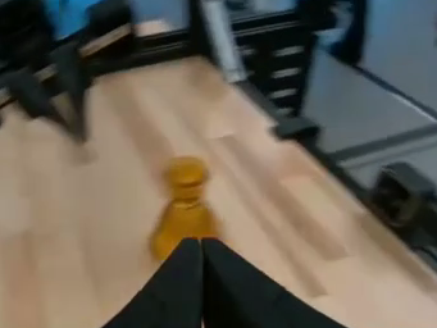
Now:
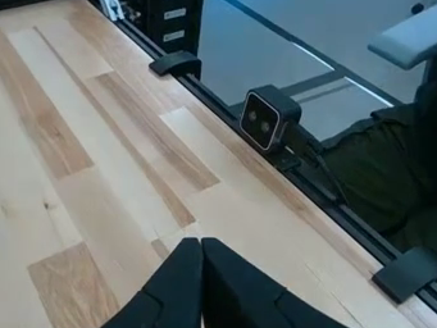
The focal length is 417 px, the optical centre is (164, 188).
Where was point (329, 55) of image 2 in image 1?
[434, 108]
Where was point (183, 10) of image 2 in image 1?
[295, 70]
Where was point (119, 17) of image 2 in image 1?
[240, 79]
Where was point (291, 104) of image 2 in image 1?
[424, 183]
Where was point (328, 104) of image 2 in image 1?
[432, 158]
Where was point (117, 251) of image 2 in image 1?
hidden
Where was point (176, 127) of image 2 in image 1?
[298, 193]
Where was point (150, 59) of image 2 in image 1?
[269, 123]
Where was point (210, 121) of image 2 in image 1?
[334, 189]
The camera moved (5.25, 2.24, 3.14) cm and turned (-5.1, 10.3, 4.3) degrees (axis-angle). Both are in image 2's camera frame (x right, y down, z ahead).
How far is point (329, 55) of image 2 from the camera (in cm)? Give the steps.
Match in image 1: (434, 108)
Lens distortion: small
Corrected for the turn = (434, 108) rotated by (5.1, -10.3, -4.3) degrees = (335, 62)
Shift in y = 62 − 55 = 7 px, too small to triangulate
Depth ≈ 237.0 cm
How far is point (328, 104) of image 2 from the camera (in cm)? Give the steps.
Match in image 1: (432, 158)
Lens distortion: small
Corrected for the turn = (432, 158) rotated by (5.1, -10.3, -4.3) degrees = (335, 109)
Shift in x = 335 − 328 = 7 px, too small to triangulate
Depth ≈ 206.2 cm
